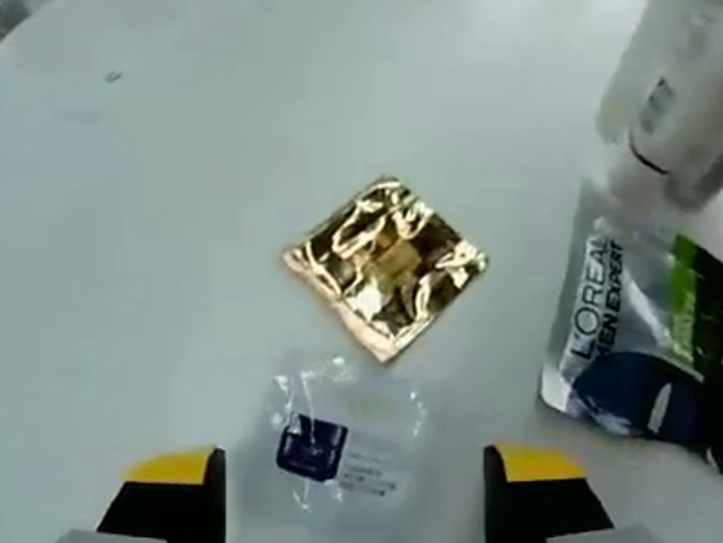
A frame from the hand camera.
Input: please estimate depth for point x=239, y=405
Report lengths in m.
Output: 0.132 metres
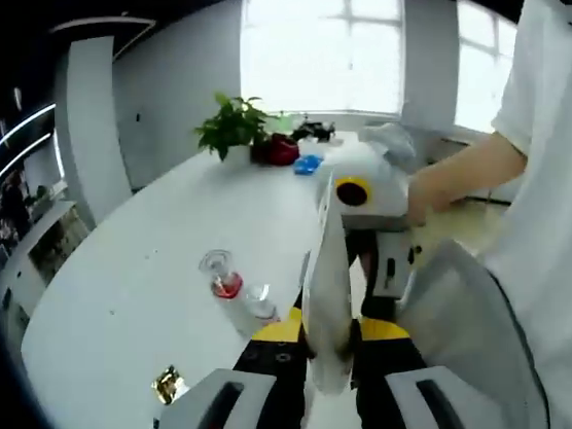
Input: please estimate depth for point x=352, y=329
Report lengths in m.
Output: 0.092 metres
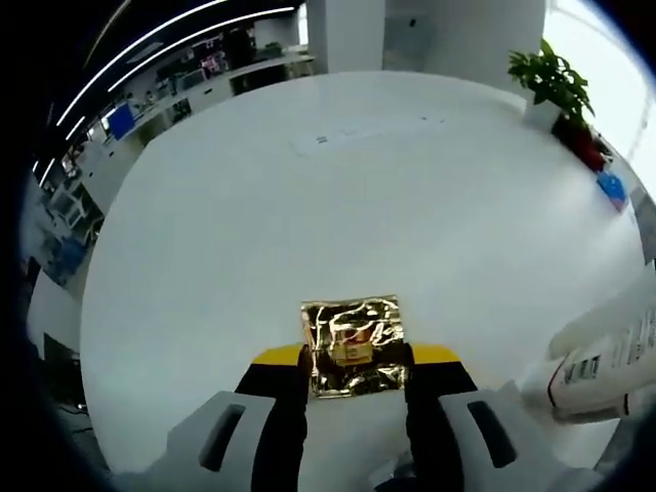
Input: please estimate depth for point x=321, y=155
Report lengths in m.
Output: 0.247 metres
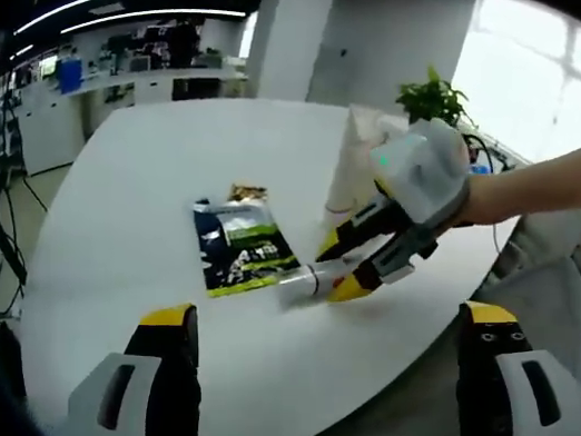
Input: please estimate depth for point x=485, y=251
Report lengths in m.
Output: 0.364 metres
